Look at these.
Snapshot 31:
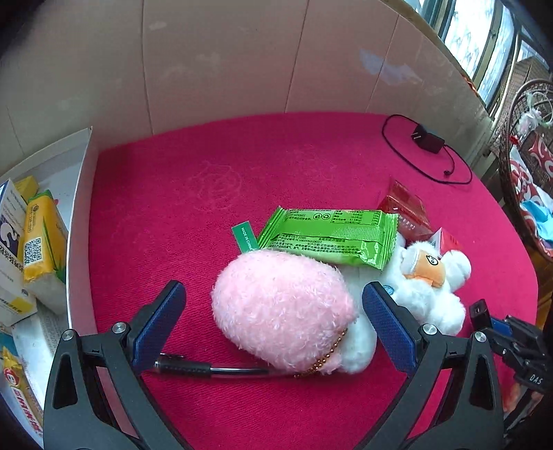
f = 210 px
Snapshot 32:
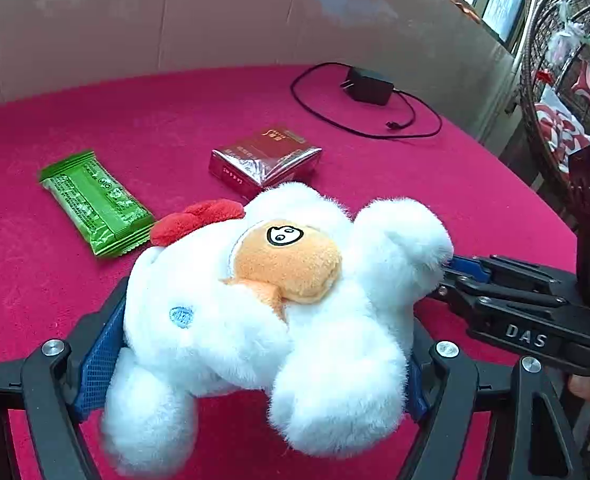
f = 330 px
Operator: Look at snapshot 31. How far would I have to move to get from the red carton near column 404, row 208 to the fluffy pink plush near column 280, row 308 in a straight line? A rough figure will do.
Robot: 5 inches.
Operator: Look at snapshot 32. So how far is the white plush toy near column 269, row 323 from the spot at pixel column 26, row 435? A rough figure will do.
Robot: 5 inches.
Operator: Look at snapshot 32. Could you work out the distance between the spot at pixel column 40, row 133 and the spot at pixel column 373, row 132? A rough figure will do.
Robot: 15 inches.
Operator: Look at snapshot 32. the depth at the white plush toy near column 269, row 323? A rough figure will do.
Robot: 3 inches.
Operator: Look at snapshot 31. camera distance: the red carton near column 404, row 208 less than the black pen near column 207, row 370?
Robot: No.
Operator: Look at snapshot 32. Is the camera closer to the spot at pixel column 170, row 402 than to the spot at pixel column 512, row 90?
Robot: Yes.
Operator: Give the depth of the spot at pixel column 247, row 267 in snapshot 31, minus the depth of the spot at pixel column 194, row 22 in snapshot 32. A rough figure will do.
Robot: -9 inches.
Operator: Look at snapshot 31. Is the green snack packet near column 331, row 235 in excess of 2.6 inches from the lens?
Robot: Yes.
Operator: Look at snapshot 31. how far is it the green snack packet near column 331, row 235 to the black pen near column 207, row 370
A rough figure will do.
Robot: 4 inches.
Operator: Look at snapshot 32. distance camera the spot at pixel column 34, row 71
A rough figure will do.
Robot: 9 inches.
